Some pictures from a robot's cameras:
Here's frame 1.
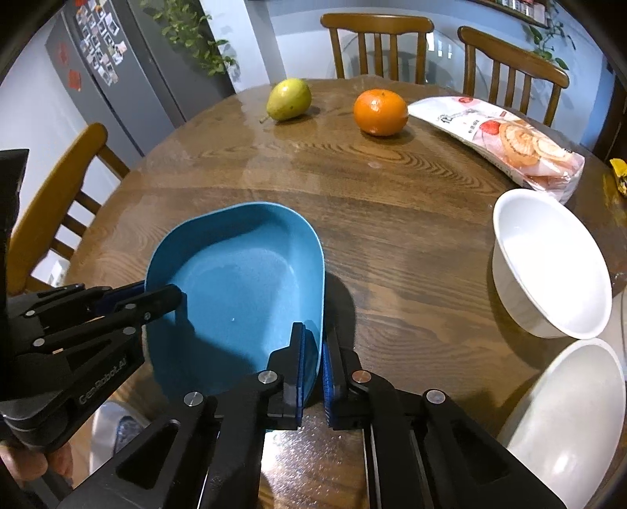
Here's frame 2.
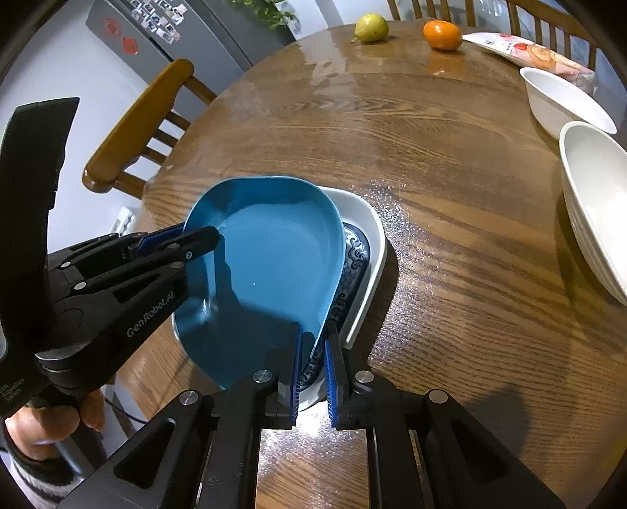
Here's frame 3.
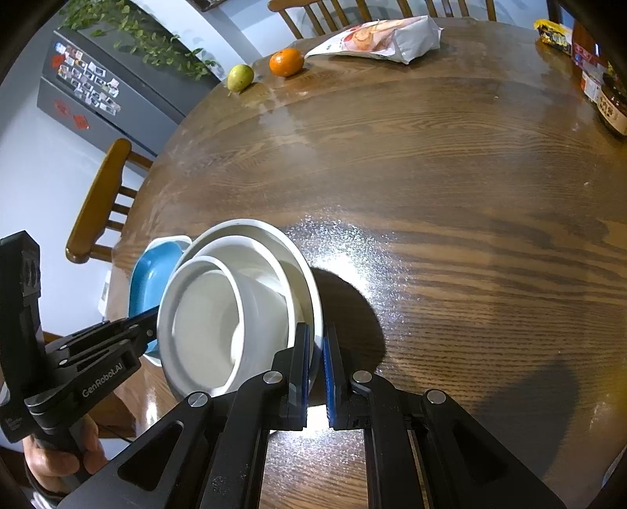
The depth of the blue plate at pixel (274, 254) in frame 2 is 14.3 centimetres.
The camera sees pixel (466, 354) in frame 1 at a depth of 12.3 centimetres.
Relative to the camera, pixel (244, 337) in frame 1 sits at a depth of 13.7 centimetres.
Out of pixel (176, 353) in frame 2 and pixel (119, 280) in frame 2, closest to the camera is pixel (119, 280) in frame 2.
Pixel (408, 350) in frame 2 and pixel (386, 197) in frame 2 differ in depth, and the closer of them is pixel (408, 350) in frame 2.
